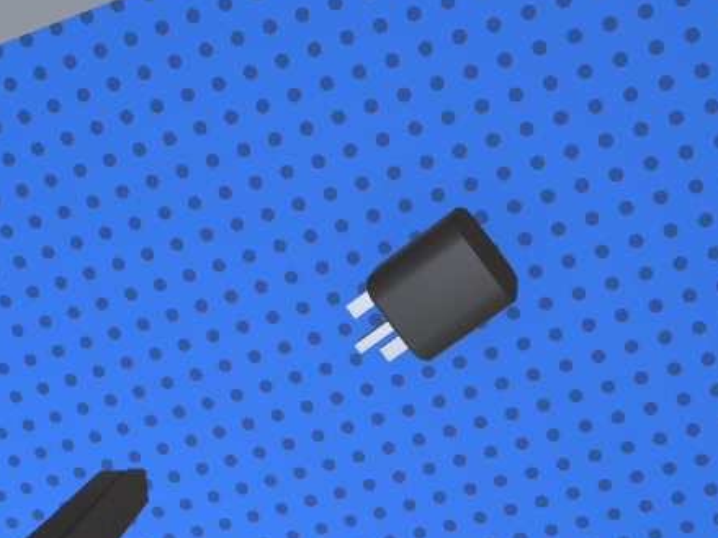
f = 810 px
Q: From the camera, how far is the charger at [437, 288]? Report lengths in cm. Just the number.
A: 28.9
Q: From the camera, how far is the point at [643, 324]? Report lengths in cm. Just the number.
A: 31.5
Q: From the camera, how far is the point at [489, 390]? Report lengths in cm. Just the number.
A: 33.5
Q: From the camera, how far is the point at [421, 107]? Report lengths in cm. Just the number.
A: 31.4
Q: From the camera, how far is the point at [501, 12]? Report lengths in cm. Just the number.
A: 30.0
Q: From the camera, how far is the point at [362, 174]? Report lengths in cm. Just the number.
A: 32.5
